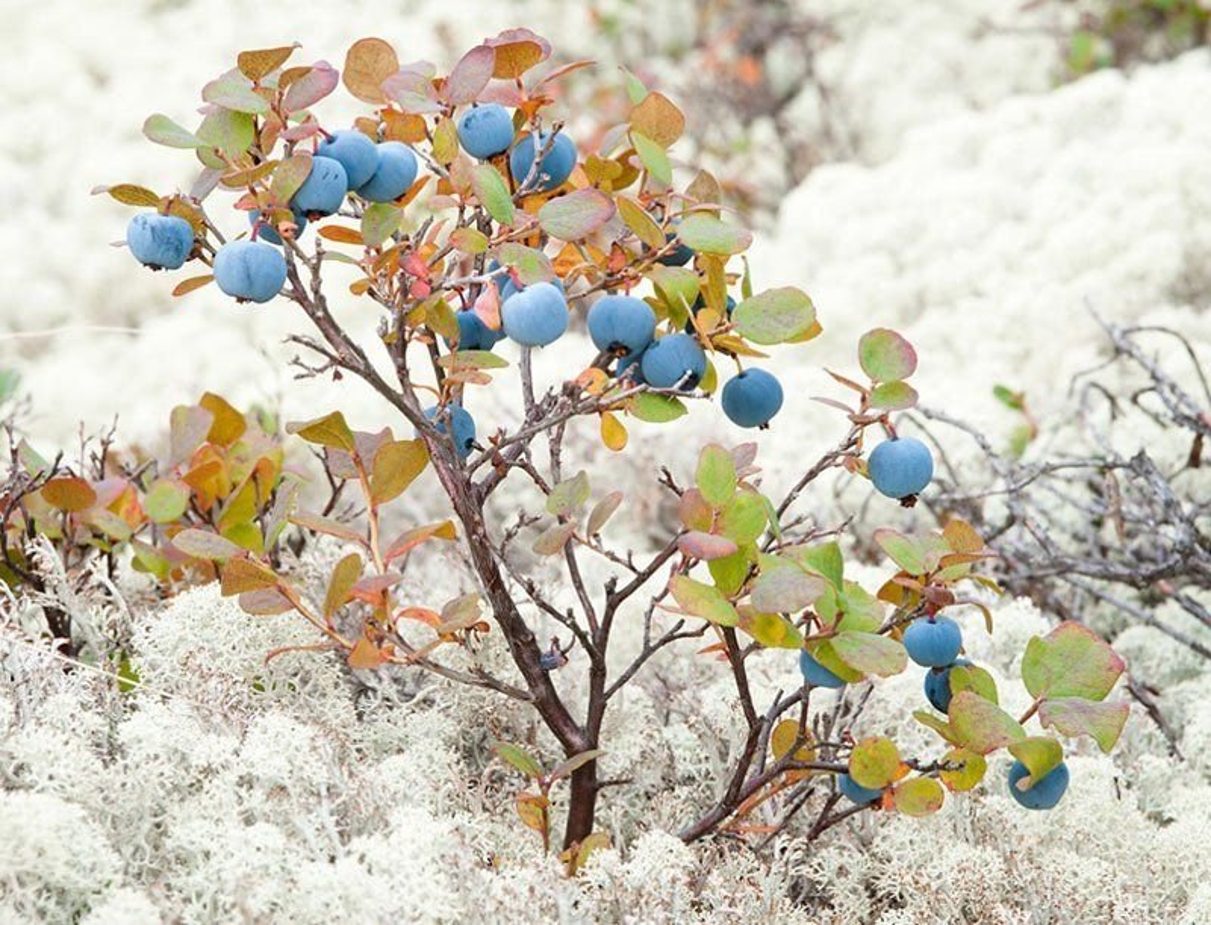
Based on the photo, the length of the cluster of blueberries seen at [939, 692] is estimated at 3.8 centimeters.
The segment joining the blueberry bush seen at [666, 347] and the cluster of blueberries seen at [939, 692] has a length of 5.9 centimeters.
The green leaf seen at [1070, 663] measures 1.3 centimeters across.
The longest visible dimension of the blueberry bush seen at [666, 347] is 14.7 centimeters.
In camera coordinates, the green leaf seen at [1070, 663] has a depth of 28.0 centimeters.
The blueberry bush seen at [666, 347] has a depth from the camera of 27.7 centimeters.
